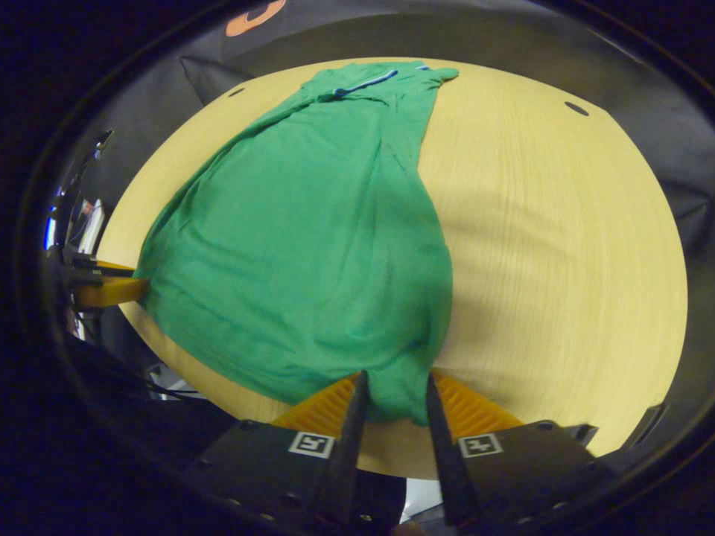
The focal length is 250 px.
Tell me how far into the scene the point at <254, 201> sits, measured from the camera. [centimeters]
19.7 cm
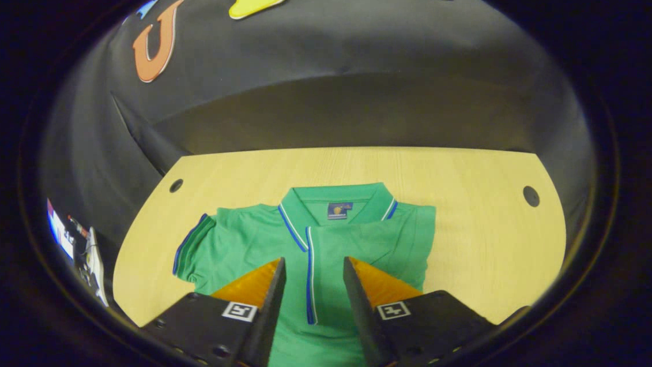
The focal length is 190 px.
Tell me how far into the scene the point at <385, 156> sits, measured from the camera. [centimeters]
34.5 cm
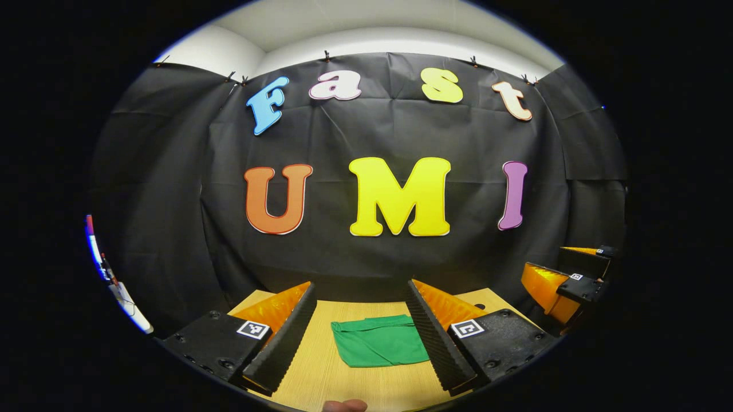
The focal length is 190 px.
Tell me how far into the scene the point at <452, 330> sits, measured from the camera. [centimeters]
6.5 cm
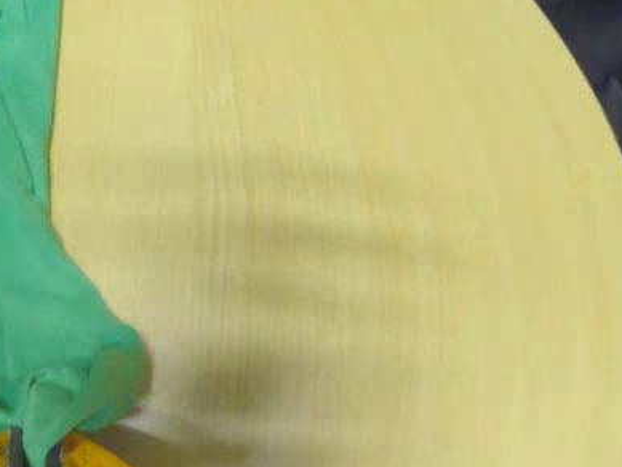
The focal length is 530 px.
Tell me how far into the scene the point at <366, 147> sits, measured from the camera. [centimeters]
28.0 cm
